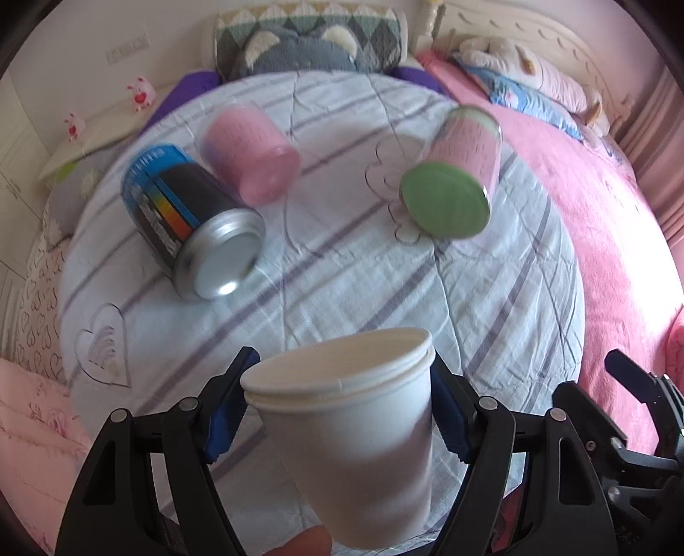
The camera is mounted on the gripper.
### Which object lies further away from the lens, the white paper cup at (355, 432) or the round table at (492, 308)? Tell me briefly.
Farther: the round table

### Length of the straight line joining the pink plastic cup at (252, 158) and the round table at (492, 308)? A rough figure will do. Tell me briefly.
Roughly 8 in.

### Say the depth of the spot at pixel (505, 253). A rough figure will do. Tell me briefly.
Approximately 7 in.

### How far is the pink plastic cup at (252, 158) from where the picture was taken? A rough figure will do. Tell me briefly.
The depth is 6 in.

